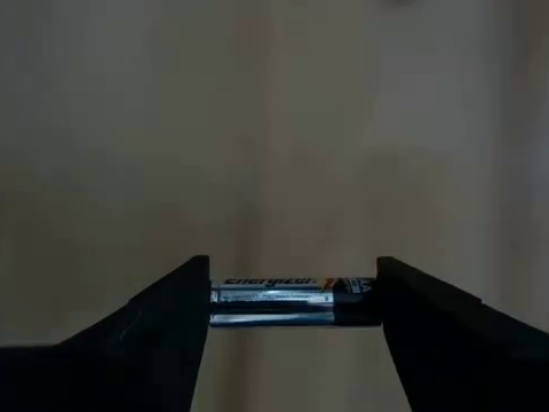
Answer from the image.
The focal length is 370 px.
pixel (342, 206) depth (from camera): 15.1 cm
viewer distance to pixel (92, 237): 12.1 cm
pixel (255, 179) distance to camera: 13.9 cm
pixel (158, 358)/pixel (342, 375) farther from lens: Pixel (342, 375)
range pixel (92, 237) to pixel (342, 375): 11.2 cm
